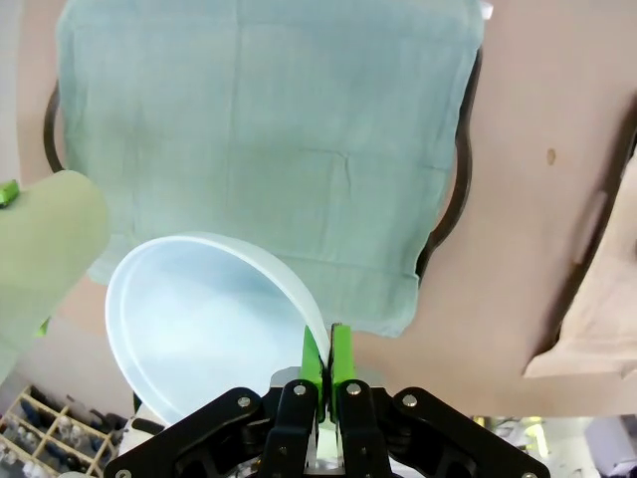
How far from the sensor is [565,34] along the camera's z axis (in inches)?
9.03

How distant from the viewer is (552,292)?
1.128 feet

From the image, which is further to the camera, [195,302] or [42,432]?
[42,432]

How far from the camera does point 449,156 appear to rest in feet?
0.934

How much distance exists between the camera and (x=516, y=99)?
0.266m

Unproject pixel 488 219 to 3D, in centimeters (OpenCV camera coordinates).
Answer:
(16.1, -2.6, 31.9)

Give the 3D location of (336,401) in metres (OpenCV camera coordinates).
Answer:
(0.005, 0.047, 0.103)

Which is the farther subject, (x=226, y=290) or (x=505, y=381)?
(x=505, y=381)

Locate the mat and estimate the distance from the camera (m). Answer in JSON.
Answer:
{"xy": [268, 129], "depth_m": 0.300}

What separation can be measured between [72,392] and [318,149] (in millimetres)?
2904

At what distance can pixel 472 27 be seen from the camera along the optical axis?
222 mm

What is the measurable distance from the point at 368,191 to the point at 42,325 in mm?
270

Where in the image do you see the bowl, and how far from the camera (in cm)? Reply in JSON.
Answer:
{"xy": [199, 320], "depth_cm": 17.3}

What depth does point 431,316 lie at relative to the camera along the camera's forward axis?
375 millimetres

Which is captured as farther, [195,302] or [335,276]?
[335,276]

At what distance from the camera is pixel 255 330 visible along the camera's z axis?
0.171 m

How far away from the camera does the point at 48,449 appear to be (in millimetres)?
1904

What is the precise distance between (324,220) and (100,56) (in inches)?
11.19

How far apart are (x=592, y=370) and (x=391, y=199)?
0.401 metres
